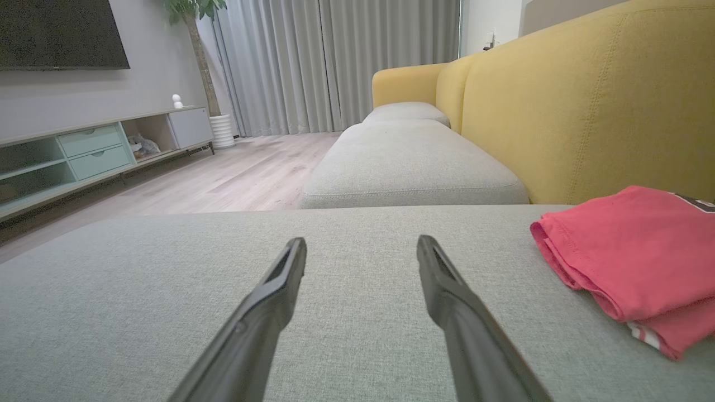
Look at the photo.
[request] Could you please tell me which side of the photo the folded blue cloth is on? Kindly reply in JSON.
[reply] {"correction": "The folded cloth is pinkish red, not blue", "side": "right"}
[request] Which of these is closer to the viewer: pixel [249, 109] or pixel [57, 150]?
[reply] Pixel [57, 150].
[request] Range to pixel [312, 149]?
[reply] Approx. 272.6 centimeters.
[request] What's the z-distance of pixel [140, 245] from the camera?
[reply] Approx. 39.2 centimeters.
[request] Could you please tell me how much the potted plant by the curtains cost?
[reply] I'm afraid the photo can't show what the plant cost.
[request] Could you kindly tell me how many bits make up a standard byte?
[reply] Eight bits
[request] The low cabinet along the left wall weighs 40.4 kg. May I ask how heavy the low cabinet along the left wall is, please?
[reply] 40.4 kg
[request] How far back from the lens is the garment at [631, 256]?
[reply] Approx. 22.5 centimeters.
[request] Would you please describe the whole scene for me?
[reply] This is a living room seen from just above a light grey sofa seat, with the two dark fingers of a gripper reaching in from the bottom. A yellow sofa back runs along the right, and a folded cloth rests on the seat beside it. Further back are a low cabinet, a potted plant, a pale wooden floor and long grey curtains.
